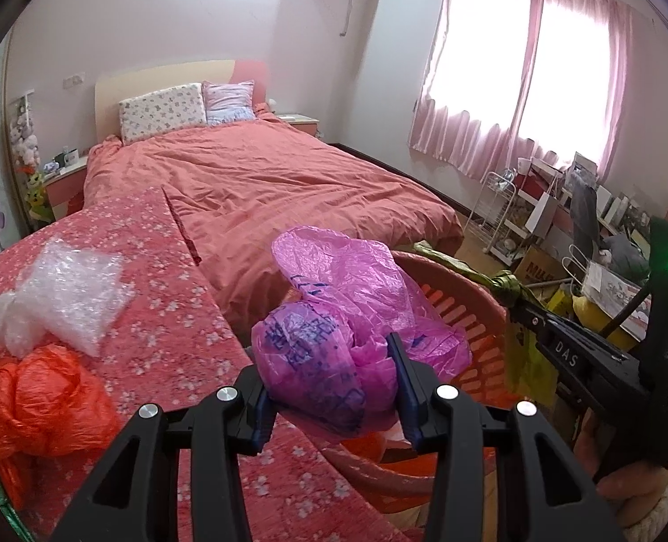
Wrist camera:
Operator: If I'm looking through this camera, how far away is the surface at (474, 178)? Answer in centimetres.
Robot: I'd estimate 194.3 cm.
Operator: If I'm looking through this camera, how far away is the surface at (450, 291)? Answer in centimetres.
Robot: I'd estimate 33.6 cm.
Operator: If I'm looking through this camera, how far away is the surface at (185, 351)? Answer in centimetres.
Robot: I'd estimate 18.4 cm.
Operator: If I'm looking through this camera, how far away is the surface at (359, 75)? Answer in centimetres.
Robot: I'd estimate 245.3 cm.
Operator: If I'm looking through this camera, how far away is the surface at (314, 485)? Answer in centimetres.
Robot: I'd estimate 12.8 cm.
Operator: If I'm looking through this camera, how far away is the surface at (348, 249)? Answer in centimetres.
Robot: I'd estimate 15.5 cm.
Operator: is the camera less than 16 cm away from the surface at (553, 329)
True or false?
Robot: true
